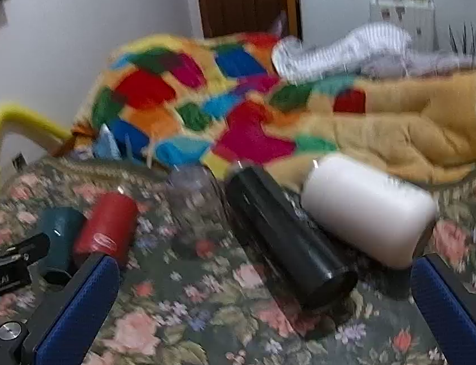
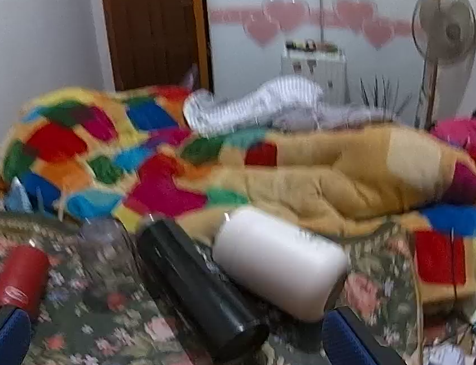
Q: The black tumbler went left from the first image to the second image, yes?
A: yes
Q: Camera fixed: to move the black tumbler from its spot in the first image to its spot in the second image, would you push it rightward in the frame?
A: no
